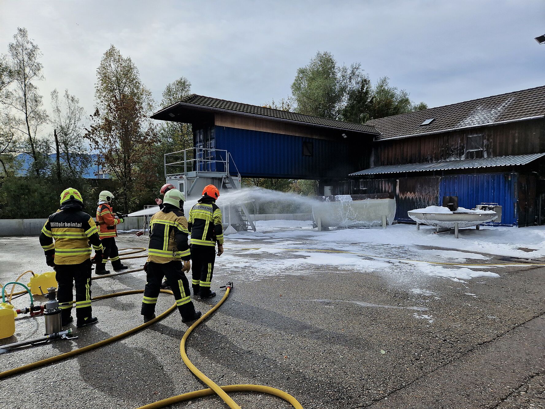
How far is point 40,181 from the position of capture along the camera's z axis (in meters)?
21.1

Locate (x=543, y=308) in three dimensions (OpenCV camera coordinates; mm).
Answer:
(4087, 1561, 5012)

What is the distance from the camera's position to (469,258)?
9.30 metres

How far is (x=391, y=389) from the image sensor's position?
9.46 feet

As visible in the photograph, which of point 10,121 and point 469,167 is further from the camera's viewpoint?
point 10,121

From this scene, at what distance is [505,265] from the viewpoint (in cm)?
816

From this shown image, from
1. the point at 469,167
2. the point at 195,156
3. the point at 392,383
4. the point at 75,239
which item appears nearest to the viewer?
the point at 392,383

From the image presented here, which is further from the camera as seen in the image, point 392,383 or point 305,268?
point 305,268

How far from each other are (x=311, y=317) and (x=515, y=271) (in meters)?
5.74

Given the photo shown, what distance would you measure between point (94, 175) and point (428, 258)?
82.2 ft

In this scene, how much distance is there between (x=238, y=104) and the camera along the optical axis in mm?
19281

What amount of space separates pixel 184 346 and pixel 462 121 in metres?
21.4

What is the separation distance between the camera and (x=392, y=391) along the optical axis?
9.38 ft

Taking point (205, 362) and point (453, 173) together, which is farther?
point (453, 173)

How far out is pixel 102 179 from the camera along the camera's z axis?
2470cm

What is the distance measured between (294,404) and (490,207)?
544 inches

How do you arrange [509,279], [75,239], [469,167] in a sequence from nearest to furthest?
1. [75,239]
2. [509,279]
3. [469,167]

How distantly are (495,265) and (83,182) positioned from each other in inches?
945

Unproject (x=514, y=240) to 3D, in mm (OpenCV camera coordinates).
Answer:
(8793, 1315, 12094)

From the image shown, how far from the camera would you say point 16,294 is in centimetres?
624

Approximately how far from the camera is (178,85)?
32.6 m

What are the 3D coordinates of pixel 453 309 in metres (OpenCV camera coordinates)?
(2.69, 1.57, 4.95)

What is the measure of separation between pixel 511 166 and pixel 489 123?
3212mm
